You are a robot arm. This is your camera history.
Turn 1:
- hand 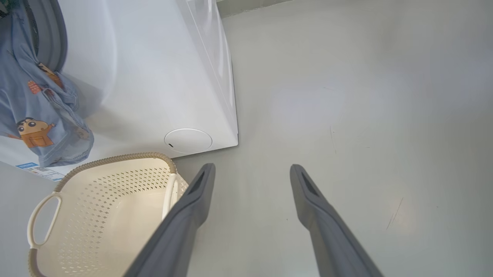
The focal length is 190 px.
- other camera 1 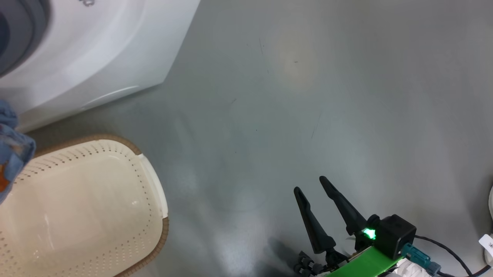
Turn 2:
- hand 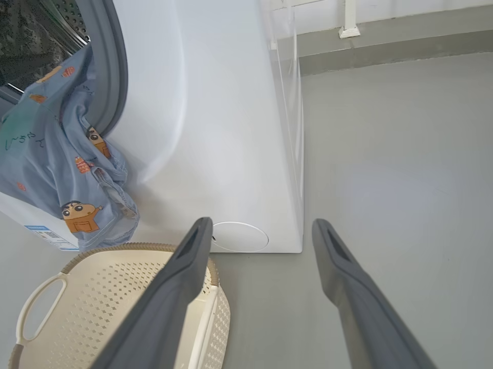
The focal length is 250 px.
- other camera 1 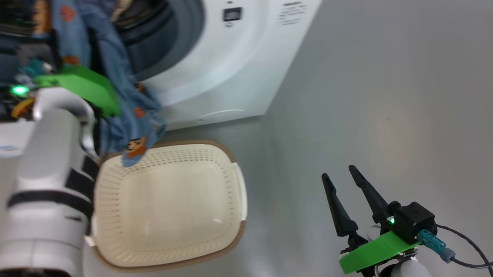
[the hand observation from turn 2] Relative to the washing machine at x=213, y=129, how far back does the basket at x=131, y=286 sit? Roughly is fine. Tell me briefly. by 22 cm
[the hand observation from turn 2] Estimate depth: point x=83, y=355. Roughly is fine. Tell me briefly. It's roughly 41 cm from the lens.
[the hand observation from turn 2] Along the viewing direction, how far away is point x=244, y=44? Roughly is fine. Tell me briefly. Maybe 19 cm.
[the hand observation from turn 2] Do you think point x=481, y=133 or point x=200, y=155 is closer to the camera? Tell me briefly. That would be point x=200, y=155.
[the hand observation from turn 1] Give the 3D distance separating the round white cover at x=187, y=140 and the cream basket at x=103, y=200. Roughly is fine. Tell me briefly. Looks like 26 cm.
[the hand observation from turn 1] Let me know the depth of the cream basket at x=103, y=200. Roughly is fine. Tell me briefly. 44 cm.
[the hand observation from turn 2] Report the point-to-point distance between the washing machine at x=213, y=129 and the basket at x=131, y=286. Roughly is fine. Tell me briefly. Around 39 cm, point to point.
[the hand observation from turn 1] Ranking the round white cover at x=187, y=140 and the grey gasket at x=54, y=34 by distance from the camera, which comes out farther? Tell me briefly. I think the round white cover.
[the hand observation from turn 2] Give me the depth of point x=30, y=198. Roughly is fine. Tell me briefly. Somewhere near 31 cm.
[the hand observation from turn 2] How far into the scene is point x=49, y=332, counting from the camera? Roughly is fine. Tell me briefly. About 37 cm.
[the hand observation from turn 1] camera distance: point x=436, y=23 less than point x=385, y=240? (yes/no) No.
